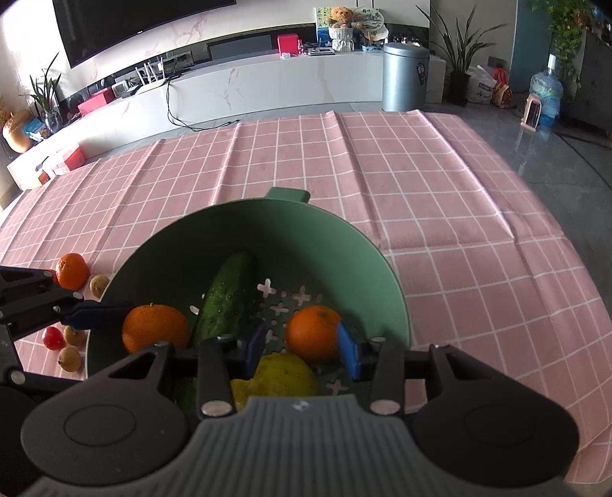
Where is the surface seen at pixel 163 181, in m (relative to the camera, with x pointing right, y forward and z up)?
(-0.213, 0.396, 0.119)

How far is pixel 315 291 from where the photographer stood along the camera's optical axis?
0.767 feet

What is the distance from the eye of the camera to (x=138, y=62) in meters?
1.334

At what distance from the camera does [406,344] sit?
0.419 ft

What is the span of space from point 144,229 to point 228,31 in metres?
1.671

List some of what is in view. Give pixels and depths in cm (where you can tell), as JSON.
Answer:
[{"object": "grey bin", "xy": [404, 77], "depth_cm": 116.9}, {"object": "dark screen", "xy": [126, 27]}, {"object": "long white cabinet", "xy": [267, 88], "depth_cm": 141.1}]

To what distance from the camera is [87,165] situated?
1.664 feet

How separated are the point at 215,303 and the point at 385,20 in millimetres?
1940

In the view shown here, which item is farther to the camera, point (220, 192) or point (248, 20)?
point (248, 20)

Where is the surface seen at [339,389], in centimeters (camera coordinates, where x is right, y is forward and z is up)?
(2.7, 18.9, -9.4)

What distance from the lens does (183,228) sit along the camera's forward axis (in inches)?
8.08

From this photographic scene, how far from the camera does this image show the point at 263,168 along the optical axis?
1.252 ft

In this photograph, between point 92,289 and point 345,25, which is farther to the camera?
point 345,25

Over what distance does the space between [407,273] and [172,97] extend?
1698mm

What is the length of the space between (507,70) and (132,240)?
8.342 feet

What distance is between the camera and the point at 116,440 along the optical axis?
3.9cm

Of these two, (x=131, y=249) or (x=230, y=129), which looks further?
(x=230, y=129)

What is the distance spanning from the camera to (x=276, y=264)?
0.236 meters
